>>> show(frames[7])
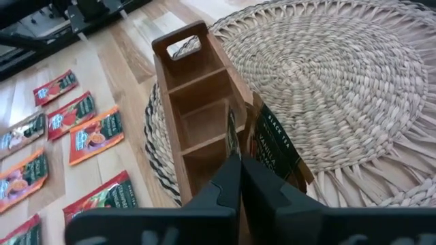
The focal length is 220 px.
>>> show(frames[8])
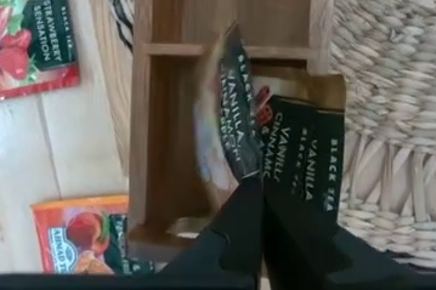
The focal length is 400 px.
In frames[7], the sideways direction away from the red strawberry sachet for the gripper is right.
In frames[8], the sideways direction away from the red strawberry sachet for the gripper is right.
